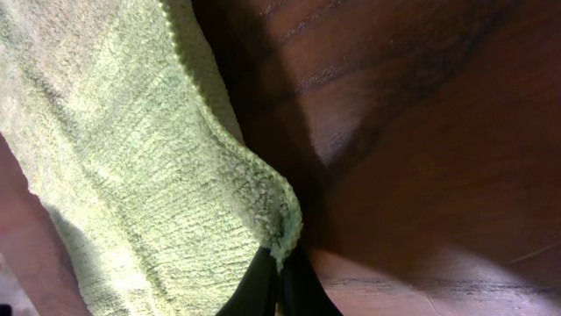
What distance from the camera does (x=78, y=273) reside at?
258 mm

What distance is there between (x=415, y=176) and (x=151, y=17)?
9.6cm

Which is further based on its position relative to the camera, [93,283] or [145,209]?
[93,283]

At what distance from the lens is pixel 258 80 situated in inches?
3.43

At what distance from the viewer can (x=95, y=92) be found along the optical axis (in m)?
0.134

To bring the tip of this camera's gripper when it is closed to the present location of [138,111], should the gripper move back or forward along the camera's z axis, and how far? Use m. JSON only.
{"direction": "forward", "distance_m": 0.024}

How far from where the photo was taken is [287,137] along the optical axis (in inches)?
3.50

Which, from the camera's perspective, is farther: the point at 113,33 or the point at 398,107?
the point at 113,33

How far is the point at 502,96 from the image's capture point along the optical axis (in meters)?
0.056

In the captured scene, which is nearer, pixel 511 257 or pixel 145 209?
pixel 511 257

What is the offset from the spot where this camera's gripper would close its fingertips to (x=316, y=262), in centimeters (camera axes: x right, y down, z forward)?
(1.4, 0.2, 0.5)

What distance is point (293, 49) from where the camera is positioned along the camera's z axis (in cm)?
7.6

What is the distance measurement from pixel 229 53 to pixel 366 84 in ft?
0.148

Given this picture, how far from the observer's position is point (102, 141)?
147 millimetres

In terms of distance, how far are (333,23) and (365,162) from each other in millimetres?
36

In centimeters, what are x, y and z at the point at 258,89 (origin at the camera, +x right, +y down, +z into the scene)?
(-0.6, -2.1, 8.8)

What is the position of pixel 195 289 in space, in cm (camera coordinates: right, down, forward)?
(-4.3, 6.8, 14.5)

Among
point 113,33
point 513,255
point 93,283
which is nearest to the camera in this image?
point 513,255

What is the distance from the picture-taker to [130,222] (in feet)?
0.536

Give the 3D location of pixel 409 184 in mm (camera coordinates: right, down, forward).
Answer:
(34, 7, 72)

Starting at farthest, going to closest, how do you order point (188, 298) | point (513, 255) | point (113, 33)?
1. point (188, 298)
2. point (113, 33)
3. point (513, 255)

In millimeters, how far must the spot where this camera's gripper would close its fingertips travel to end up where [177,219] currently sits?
61

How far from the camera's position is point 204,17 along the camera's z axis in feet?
0.297

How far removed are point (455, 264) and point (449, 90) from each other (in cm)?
4.4

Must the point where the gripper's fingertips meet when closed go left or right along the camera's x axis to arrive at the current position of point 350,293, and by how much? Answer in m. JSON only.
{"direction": "right", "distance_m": 0.025}

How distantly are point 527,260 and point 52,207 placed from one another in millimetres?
315
